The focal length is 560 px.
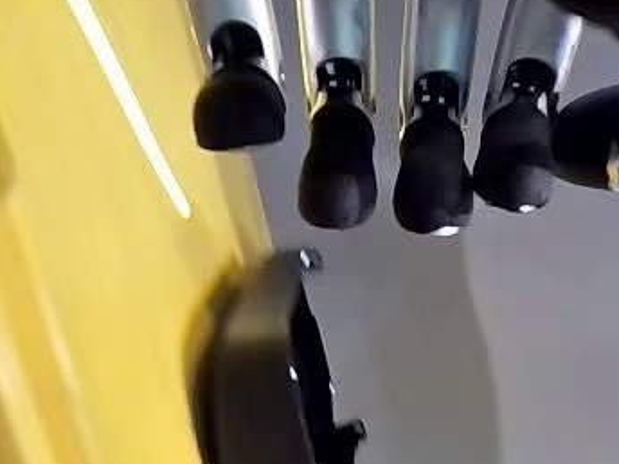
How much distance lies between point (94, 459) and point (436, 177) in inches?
5.59

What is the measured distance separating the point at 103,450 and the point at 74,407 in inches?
0.84

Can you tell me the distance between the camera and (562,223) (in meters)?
0.870

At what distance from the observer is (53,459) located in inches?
6.45

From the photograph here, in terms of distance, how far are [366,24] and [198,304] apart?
263mm

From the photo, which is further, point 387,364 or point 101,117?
point 387,364

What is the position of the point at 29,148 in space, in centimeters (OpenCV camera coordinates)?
(-9.1, -2.7, 20.2)

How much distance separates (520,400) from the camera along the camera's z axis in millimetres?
874

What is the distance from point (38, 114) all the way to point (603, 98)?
0.188 metres

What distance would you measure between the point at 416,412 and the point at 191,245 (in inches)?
24.85

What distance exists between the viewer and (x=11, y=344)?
0.162m

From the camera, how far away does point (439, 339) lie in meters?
0.880

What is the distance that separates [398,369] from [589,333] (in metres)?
0.326

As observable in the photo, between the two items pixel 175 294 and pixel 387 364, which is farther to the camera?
pixel 387 364

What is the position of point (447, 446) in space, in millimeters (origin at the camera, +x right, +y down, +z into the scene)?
(226, 356, 877)

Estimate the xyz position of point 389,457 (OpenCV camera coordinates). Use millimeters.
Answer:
(130, 370, 879)

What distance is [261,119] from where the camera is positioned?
13.3cm

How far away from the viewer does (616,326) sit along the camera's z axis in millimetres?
868

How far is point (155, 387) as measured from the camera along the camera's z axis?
0.259 metres

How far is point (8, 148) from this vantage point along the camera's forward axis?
18.9 centimetres
